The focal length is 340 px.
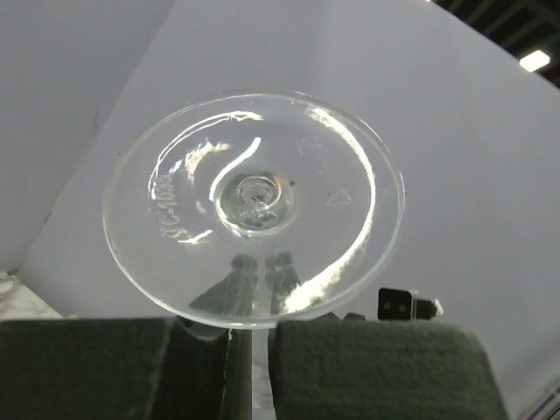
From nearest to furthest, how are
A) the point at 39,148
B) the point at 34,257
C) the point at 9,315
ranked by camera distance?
1. the point at 39,148
2. the point at 9,315
3. the point at 34,257

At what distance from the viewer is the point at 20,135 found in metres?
0.56

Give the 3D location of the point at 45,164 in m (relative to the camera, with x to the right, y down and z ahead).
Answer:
(-0.460, -0.096, 0.658)

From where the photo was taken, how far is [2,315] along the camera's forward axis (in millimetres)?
665

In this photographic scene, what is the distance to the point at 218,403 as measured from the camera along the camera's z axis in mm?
60

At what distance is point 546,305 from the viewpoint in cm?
61.2

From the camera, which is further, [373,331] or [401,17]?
[401,17]

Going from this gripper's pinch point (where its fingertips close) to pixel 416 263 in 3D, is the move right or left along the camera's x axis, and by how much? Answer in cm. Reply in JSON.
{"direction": "right", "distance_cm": 25.4}

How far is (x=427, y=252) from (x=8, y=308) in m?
0.83

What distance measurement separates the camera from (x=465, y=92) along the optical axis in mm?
577

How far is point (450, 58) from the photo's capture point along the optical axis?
574mm

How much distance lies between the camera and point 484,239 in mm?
608

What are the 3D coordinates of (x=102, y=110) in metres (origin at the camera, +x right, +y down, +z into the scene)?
(-0.367, -0.211, 0.692)

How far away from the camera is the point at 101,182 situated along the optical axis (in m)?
0.73

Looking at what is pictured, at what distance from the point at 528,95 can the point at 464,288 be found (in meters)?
0.35

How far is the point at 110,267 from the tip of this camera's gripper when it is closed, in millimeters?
726

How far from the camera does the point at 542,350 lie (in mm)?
622

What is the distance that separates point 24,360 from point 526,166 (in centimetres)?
70.7

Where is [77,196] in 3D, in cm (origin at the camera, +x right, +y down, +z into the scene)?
(-45.4, -3.9, 75.1)

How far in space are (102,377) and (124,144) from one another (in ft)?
2.52

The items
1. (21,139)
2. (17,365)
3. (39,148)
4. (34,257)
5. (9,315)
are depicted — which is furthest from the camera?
(34,257)

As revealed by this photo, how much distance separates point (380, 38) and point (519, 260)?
0.46m

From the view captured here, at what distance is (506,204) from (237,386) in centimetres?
66.2

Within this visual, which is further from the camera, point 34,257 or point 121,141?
point 34,257

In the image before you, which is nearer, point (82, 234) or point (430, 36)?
point (430, 36)

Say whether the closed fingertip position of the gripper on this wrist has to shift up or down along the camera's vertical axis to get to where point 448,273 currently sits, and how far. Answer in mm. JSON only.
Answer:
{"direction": "down", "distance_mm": 90}

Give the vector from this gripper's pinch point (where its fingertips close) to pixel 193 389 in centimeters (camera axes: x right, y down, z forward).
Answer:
(-0.6, 0.6, -10.2)
